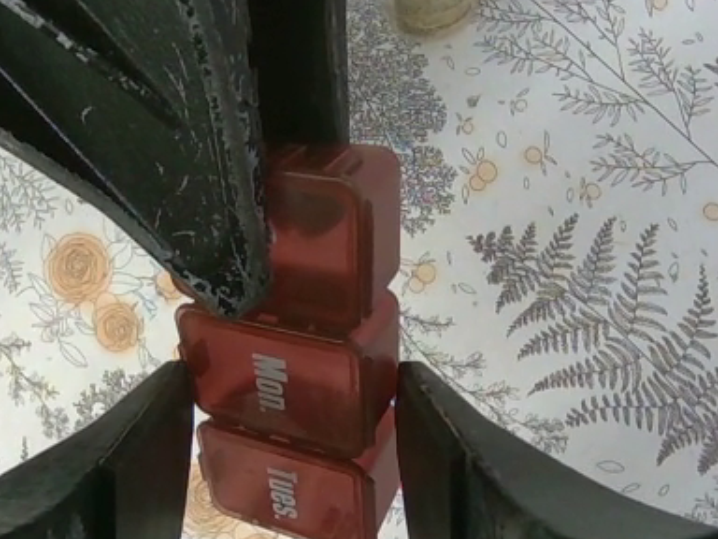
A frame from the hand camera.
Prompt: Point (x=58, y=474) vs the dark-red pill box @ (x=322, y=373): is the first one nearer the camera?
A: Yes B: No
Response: A

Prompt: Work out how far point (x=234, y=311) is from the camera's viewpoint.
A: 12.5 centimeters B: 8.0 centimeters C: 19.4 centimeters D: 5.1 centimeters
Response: A

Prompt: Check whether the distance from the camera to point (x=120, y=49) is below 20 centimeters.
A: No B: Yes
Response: B

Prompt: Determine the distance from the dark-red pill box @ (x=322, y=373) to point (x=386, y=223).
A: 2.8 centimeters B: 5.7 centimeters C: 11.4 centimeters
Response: A

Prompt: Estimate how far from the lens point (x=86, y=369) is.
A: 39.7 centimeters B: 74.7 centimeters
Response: A

